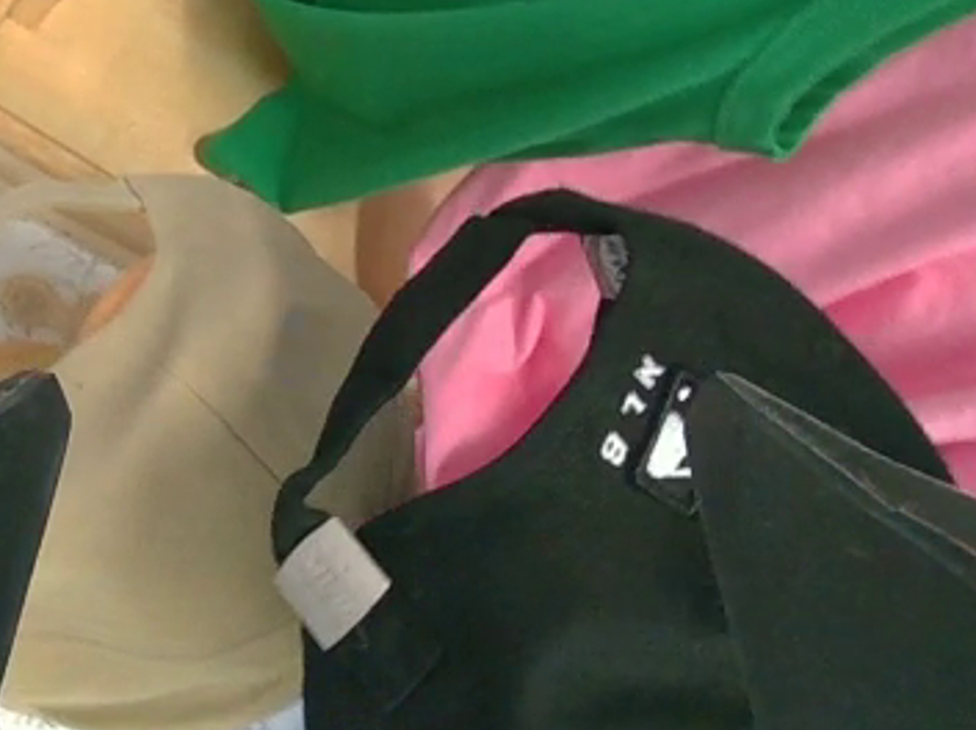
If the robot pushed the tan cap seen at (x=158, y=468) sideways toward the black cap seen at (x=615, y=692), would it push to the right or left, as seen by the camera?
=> right
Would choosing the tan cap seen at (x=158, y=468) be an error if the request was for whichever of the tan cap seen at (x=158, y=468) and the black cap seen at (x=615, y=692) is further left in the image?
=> no
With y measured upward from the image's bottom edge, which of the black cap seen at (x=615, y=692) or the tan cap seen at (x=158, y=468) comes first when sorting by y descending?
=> the tan cap
